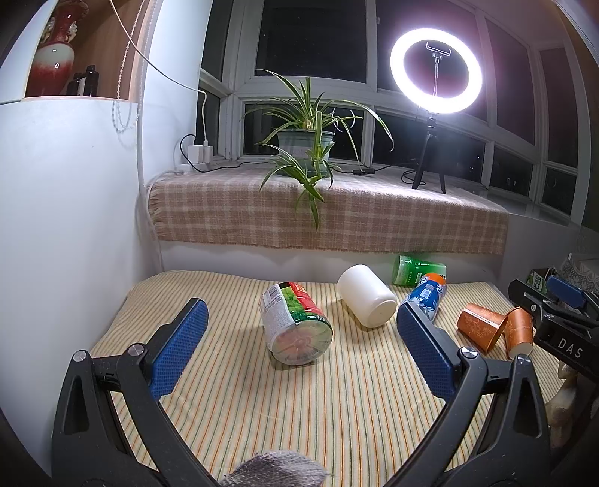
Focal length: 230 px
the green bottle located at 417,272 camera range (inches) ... 17.1
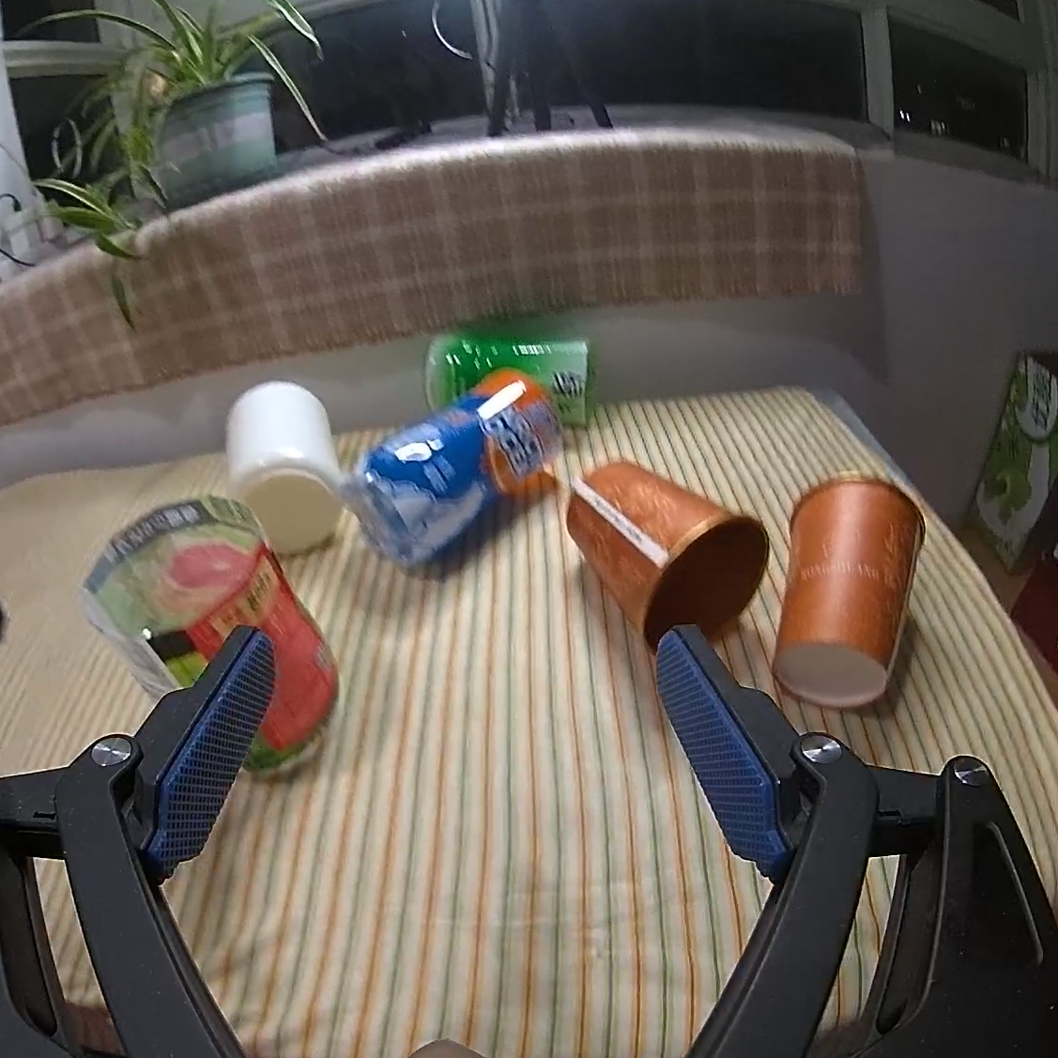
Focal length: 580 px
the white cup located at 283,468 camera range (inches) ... 11.8
